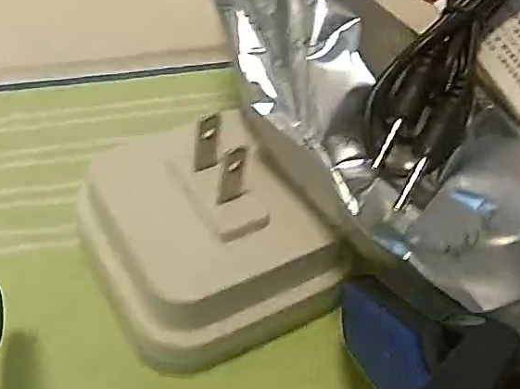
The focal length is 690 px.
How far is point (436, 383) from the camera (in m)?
0.079
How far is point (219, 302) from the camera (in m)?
0.158
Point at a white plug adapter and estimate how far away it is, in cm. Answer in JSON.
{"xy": [211, 257], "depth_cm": 16.2}
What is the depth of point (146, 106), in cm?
24.0
